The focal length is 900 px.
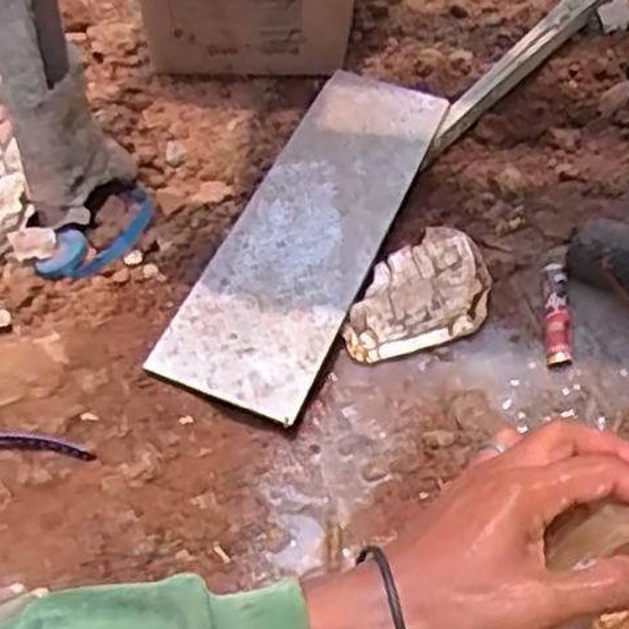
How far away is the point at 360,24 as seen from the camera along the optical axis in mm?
1124

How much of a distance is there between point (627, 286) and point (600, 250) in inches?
1.75

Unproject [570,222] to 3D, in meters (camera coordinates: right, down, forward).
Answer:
(0.262, -0.094, 0.906)

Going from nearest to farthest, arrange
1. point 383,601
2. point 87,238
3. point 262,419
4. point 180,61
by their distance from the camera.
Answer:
point 383,601, point 262,419, point 87,238, point 180,61

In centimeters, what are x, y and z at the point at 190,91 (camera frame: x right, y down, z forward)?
(-14.4, -26.2, 107.8)

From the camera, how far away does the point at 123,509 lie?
75.3 centimetres

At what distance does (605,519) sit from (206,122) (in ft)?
2.530

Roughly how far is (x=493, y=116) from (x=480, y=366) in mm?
328

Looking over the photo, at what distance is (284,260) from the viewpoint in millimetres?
884

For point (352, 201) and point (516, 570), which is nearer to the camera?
point (516, 570)

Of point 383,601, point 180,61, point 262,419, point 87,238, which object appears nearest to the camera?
point 383,601

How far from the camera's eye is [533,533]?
0.371 meters

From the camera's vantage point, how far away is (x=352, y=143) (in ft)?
3.175

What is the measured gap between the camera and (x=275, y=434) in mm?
806

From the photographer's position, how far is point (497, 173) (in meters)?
0.993

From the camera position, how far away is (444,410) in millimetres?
813

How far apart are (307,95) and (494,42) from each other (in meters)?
0.248

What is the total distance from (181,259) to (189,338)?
10.0cm

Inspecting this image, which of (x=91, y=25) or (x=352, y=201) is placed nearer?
(x=352, y=201)

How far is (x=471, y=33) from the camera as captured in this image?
1109 mm

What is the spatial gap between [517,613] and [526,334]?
52.6 cm

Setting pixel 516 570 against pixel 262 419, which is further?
pixel 262 419

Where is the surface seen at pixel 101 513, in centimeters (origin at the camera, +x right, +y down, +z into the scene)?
(-17.3, 16.3, 74.9)
